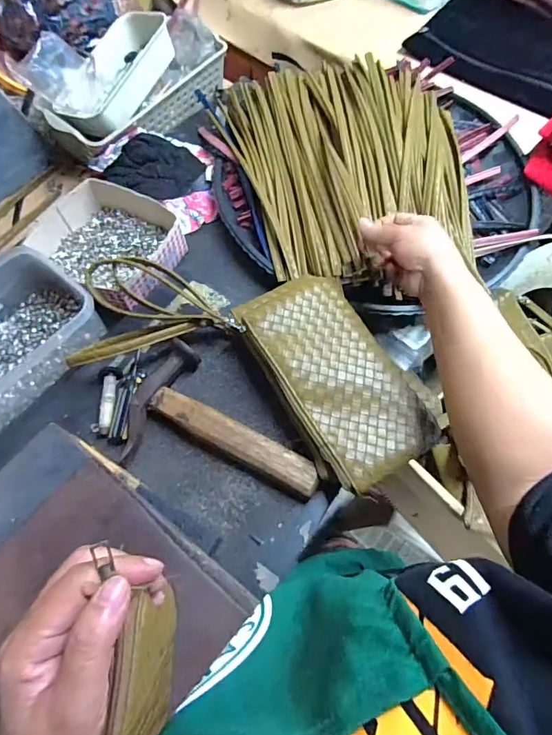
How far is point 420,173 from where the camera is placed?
0.511 metres

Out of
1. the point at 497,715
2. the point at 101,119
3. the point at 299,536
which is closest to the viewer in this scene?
the point at 497,715

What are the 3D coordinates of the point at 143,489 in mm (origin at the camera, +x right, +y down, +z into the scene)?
(-118, 108, 409)

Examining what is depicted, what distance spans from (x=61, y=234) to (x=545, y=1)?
894 millimetres

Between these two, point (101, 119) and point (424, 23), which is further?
point (424, 23)

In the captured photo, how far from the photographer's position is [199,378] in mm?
480

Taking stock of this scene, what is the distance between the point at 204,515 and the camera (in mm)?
427

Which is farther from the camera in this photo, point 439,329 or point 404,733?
point 439,329

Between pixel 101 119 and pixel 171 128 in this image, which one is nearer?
pixel 101 119

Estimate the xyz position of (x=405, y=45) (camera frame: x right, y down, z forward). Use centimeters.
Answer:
(22.0, -54.8, 69.6)

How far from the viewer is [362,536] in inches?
46.55

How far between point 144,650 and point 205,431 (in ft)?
0.711

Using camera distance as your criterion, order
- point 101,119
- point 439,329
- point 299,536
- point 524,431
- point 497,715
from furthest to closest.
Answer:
1. point 101,119
2. point 299,536
3. point 439,329
4. point 524,431
5. point 497,715

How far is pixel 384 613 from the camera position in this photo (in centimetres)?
22.5

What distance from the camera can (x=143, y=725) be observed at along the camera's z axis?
0.726 feet

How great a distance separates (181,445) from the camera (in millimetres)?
455

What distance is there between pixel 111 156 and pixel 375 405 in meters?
0.486

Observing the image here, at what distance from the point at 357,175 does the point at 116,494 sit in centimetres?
43.4

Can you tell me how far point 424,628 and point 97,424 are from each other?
1.174ft

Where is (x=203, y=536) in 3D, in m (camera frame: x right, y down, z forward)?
(-0.065, 0.153, 0.419)

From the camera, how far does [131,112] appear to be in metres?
0.585

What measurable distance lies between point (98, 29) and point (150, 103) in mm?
150

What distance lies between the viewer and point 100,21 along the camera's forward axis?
61.8cm
